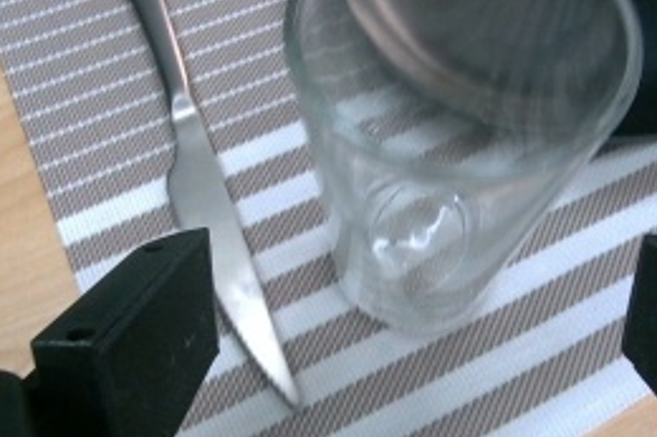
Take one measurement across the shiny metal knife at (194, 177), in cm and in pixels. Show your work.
Actual size ≈ 2.1 cm
Opposite edges: (166, 187), (221, 168)
Size in the image = √((221 - 166)² + (187 - 168)²) = 58 px
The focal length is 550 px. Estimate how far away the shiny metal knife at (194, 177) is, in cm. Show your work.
Distance = focal length · actual size / size in the image = 550 · 2.1 / 58 = 19.9 cm
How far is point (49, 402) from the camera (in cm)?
6.8
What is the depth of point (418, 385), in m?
0.180
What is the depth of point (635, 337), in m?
0.099
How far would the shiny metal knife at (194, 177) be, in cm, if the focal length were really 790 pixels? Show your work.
Distance = focal length · actual size / size in the image = 790 · 2.1 / 58 = 28.6 cm
